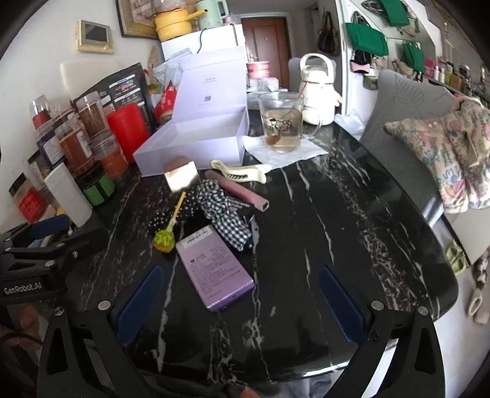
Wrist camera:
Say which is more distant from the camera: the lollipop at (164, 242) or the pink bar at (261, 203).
The farther one is the pink bar.
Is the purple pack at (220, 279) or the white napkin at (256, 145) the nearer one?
The purple pack is nearer the lens.
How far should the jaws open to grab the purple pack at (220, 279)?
4.9 cm
